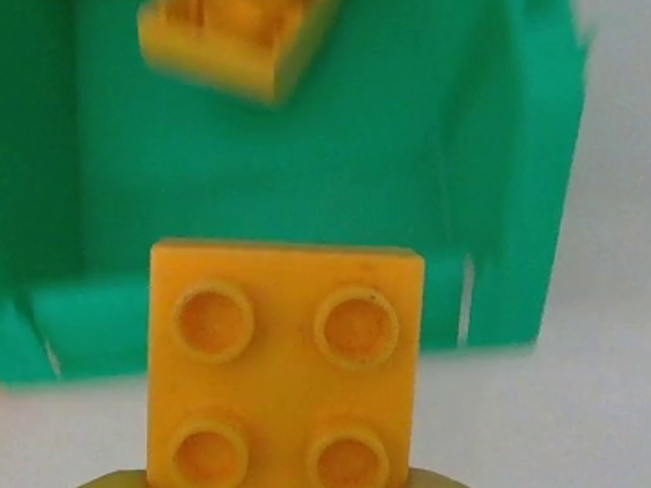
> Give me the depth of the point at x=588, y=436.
Roughly 18.0 cm from the viewpoint.
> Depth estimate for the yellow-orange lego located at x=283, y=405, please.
8.2 cm from the camera.
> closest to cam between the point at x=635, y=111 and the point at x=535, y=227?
The point at x=535, y=227 is closest.
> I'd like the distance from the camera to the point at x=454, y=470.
Roughly 18.1 cm.
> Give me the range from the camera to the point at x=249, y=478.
It's roughly 8.2 cm from the lens.
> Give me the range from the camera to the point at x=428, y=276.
Somewhere near 14.3 cm.
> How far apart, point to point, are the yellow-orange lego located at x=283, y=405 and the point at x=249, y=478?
My estimate is 1.0 cm.
